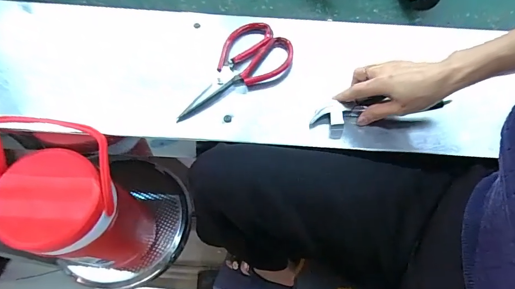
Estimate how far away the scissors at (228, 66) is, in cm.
49.9
